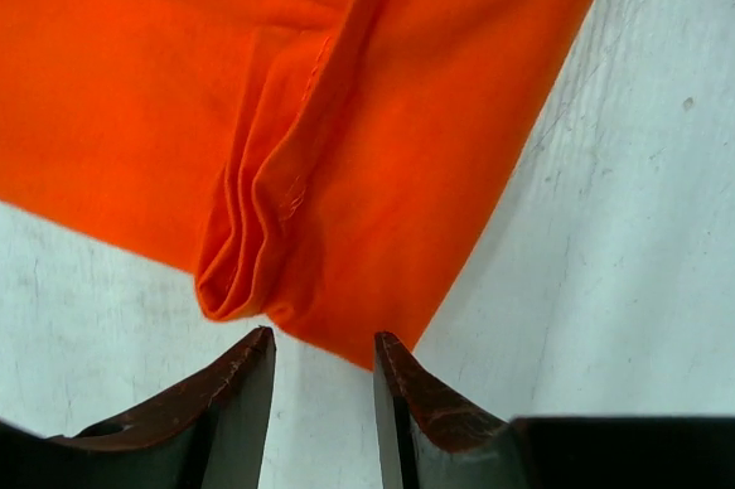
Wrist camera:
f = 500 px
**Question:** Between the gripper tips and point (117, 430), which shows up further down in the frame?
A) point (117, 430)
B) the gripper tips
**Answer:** A

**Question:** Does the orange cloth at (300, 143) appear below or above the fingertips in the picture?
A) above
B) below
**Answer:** A

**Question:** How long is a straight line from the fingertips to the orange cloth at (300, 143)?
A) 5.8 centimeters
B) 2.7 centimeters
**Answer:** A

